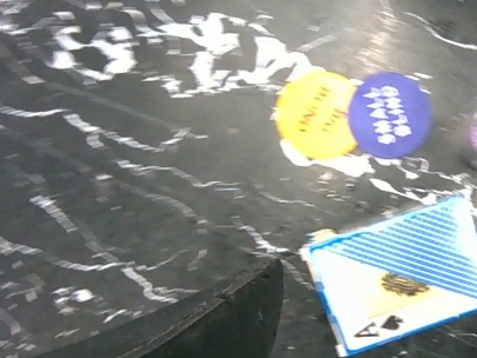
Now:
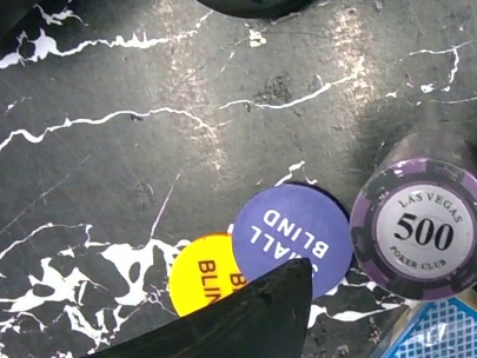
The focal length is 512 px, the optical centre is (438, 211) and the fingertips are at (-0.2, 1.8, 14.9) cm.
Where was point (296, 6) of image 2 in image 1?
out of view
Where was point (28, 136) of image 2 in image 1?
out of view
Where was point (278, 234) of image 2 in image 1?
[385, 104]
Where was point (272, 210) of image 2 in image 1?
[393, 87]
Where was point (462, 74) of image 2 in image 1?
out of view
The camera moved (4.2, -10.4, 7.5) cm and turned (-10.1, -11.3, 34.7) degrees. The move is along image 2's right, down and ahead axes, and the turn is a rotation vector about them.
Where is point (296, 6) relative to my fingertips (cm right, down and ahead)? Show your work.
Same point in image 1: out of view, so can't triangulate
Estimated depth ~ 18.4 cm
Right of the camera = (x - centre x) * depth / focal length = (296 - 438) * 18.4 / 512 = -5.1 cm
Down from the camera = (y - centre y) * depth / focal length = (6 - 211) * 18.4 / 512 = -7.4 cm
Offset = (right, down, depth) - fingertips = (-5.1, -7.4, 18.4) - (-0.2, 1.8, 14.9) = (-4.9, -9.2, 3.5) cm
Between the fingers? no
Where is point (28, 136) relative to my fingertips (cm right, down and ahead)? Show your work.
Same point in image 1: out of view, so can't triangulate
Estimated depth ~ 20.0 cm
Right of the camera ~ -16.3 cm
Down from the camera ~ -3.0 cm
Offset = (right, down, depth) - fingertips = (-16.3, -3.0, 20.0) - (-0.2, 1.8, 14.9) = (-16.1, -4.8, 5.1) cm
Between the fingers? no
